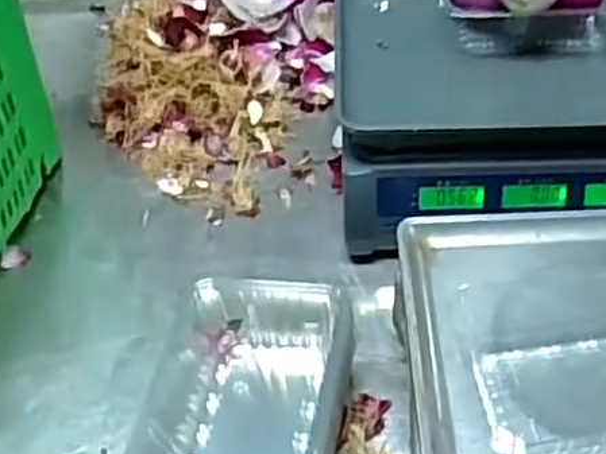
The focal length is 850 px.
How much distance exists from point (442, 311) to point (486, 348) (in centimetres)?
4.0

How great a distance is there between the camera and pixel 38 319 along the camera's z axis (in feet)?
2.55

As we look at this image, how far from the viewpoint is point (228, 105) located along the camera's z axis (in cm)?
93.0

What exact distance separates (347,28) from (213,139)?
19.0 centimetres

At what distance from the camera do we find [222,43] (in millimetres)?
968

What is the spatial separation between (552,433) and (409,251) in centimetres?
17.2

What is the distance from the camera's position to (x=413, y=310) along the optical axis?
0.59 meters

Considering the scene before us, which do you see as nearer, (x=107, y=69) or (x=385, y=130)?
(x=385, y=130)

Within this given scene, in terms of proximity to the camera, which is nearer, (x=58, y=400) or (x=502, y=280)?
(x=502, y=280)

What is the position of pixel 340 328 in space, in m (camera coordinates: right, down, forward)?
(0.028, 0.075, 0.619)

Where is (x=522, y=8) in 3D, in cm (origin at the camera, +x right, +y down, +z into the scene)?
(19.1, -18.9, 73.3)

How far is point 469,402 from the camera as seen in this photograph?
54.6cm

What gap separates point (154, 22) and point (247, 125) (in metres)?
0.17

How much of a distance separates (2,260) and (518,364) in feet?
1.66

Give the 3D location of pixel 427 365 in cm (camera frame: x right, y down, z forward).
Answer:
(8.2, 9.2, 55.2)

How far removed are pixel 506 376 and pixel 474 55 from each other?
1.195ft

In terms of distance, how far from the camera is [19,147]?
2.684 feet

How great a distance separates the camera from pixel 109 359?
0.74 m

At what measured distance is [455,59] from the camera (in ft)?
2.64

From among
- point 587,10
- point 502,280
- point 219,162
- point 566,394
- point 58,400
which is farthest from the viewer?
point 219,162

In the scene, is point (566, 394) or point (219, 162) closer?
point (566, 394)

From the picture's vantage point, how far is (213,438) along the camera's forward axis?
62.9cm

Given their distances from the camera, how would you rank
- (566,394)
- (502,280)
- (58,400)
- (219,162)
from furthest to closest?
(219,162) > (58,400) > (502,280) > (566,394)
